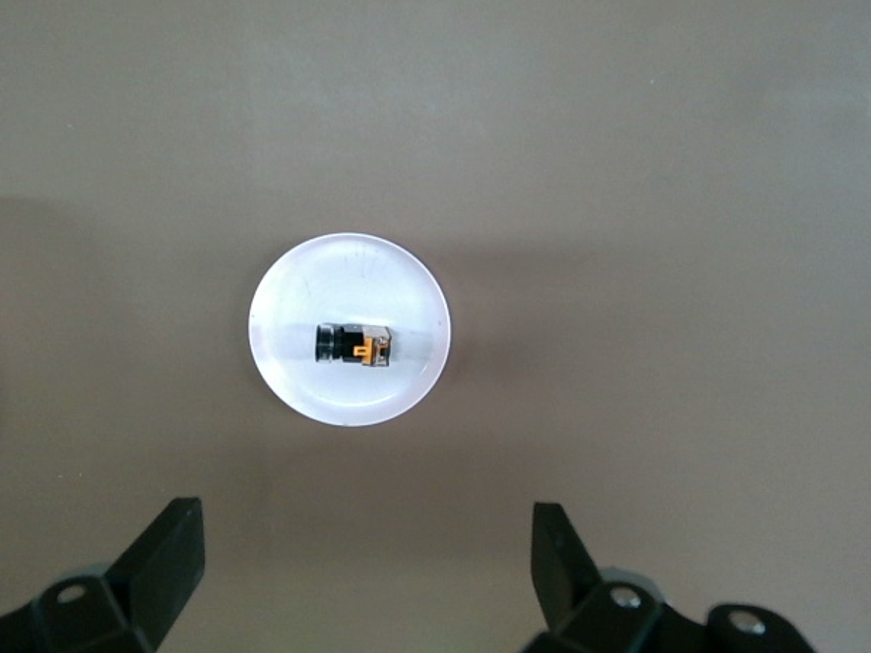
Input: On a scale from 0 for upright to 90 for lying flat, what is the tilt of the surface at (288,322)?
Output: 86 deg
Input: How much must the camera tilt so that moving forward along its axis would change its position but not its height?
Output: 74 deg
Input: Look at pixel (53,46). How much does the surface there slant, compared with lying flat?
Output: 0 deg
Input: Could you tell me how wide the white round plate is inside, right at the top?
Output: 17.5 centimeters
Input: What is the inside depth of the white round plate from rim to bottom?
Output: 1.5 centimeters
